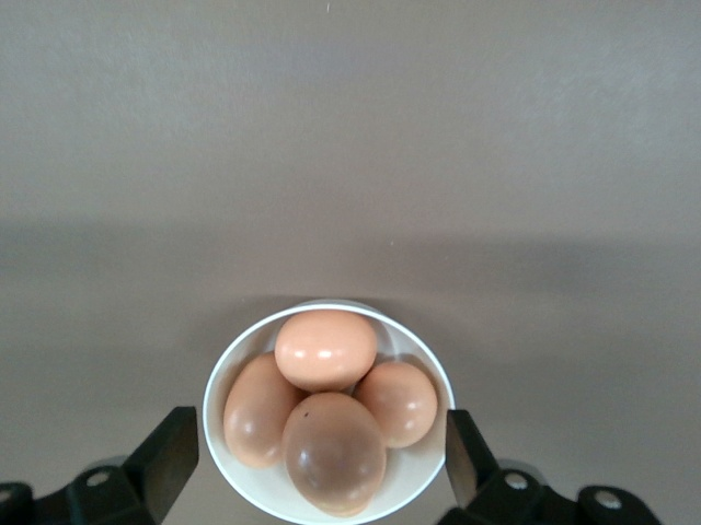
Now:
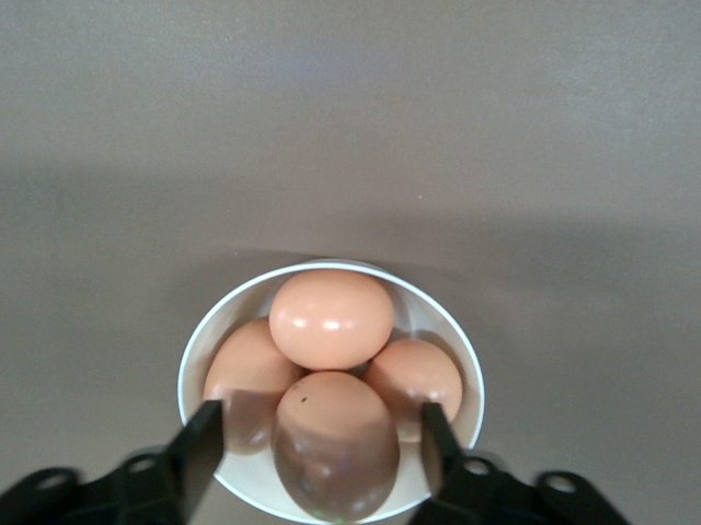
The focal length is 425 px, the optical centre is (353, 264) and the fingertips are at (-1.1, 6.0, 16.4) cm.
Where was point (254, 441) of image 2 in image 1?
[269, 454]
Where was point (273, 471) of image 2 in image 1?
[285, 478]
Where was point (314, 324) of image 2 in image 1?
[311, 354]
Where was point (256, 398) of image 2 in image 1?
[268, 418]
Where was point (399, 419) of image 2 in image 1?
[385, 427]
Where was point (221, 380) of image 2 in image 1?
[238, 405]
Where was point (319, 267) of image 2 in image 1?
[313, 308]
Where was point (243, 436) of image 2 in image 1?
[259, 451]
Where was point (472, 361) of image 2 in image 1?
[442, 377]
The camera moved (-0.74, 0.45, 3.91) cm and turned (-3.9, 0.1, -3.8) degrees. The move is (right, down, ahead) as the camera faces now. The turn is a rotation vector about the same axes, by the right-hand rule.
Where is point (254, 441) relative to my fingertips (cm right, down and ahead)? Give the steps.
Same point in image 1: (269, 454)
Lens distortion: small
Corrected for the turn = (269, 454) rotated by (3.9, -0.1, 3.8) degrees = (259, 415)
Shift in y = 415 - 441 = -26 px
Pixels from centre = 415 - 264 = 151 px
Depth = (focal length × move down - pixels from centre × move ahead) / shift = (425 × 0.45 - 151 × 3.91) / (-26) = (191.25 - 590.41) / (-26) = -399.16 / (-26) = 15.4 cm
Right of the camera = (x - centre x) × depth / focal length = (254 - 353) × 15.4 / 425 = -3.6 cm
Down from the camera = (y - centre y) × depth / focal length = (441 - 264) × 15.4 / 425 = 6.4 cm
Offset = (right, down, depth) - fingertips = (-3.6, 6.4, 15.4) - (-1.1, 6.0, 16.4) = (-2.5, 0.4, -1.0) cm
Is that point where the fingertips would close? maybe
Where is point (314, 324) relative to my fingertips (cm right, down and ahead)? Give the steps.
Same point in image 1: (311, 354)
Lens distortion: small
Corrected for the turn = (311, 354) rotated by (3.9, -0.1, 3.8) degrees = (306, 321)
Shift in x = 306 - 314 = -8 px, too small to triangulate
Depth by eye ≈ 15.1 cm
Right of the camera = (x - centre x) × depth / focal length = (314 - 353) × 15.1 / 425 = -1.4 cm
Down from the camera = (y - centre y) × depth / focal length = (324 - 264) × 15.1 / 425 = 2.1 cm
Offset = (right, down, depth) - fingertips = (-1.4, 2.1, 15.1) - (-1.1, 6.0, 16.4) = (-0.3, -3.9, -1.3) cm
Is that point where the fingertips would close? no
